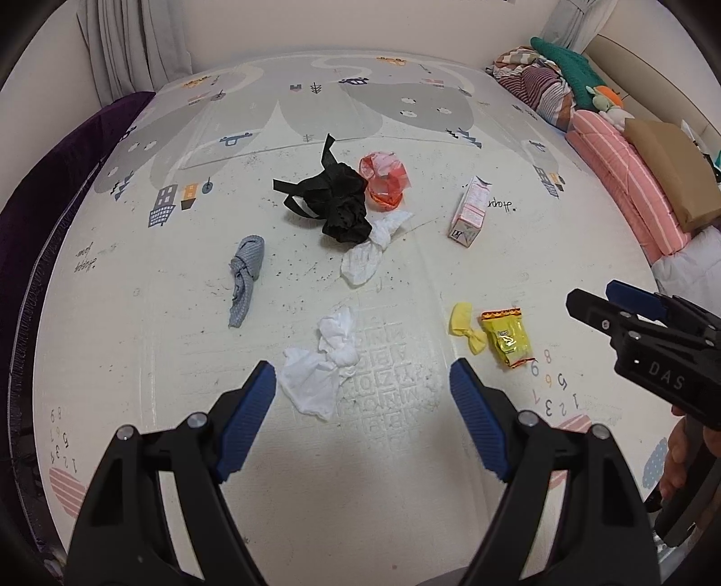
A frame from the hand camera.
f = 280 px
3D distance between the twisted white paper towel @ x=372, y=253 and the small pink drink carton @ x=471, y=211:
15.8 centimetres
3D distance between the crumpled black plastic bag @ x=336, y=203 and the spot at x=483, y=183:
24.6 centimetres
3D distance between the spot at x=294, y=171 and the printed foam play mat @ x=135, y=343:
36.7 centimetres
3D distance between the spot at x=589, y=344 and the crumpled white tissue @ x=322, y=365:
42.7 centimetres
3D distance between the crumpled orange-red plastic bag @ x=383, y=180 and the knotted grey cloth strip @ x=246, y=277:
22.9 centimetres
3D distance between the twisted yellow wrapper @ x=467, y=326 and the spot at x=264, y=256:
28.2 centimetres
